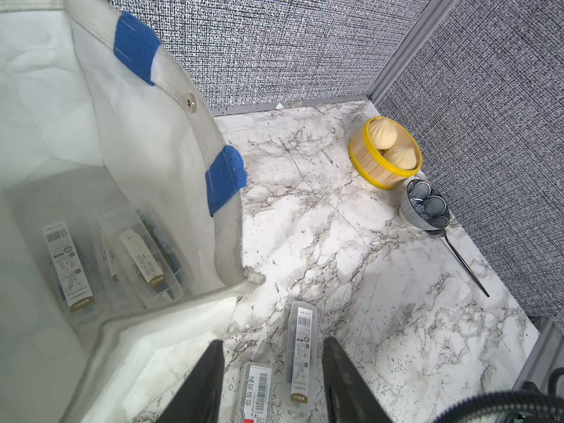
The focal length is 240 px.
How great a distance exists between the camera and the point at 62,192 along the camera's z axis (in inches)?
11.88

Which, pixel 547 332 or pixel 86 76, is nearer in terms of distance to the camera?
pixel 86 76

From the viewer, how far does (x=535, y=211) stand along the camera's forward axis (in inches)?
22.87

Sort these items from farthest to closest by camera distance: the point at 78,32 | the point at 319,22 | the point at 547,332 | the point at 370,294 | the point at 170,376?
the point at 547,332, the point at 319,22, the point at 370,294, the point at 170,376, the point at 78,32

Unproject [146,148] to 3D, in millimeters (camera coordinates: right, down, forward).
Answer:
(-150, -64, 253)

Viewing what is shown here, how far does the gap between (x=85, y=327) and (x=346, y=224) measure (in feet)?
1.43

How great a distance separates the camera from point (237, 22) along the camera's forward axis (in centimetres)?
41.2

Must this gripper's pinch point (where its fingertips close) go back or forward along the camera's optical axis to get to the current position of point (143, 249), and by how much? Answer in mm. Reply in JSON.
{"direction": "forward", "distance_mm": 182}

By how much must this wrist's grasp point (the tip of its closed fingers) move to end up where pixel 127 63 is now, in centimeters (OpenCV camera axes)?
(-13.1, -17.4, 10.9)

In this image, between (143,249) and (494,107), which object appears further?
(494,107)

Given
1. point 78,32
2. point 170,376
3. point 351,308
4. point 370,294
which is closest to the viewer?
point 78,32

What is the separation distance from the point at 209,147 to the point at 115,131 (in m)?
0.16

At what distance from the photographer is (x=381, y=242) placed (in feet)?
1.66

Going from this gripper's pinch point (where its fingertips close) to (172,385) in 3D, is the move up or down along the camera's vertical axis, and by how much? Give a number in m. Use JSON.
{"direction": "down", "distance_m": 0.140}

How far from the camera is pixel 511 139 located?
584 millimetres

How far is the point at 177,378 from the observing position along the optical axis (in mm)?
272

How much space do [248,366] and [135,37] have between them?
34.4cm

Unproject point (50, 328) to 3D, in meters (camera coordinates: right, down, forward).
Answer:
(-0.237, 0.111, 0.227)

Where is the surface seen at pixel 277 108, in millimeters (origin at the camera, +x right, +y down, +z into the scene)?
(-10, -226, 560)

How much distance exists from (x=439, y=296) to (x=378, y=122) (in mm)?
378

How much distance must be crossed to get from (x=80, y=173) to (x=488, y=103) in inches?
33.38

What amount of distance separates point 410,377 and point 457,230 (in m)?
0.39

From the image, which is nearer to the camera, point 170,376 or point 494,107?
point 170,376

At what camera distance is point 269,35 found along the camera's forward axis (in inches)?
18.29

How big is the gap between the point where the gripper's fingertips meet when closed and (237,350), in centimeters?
25.5

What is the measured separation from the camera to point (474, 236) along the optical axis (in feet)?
2.27

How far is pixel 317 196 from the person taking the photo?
1.601ft
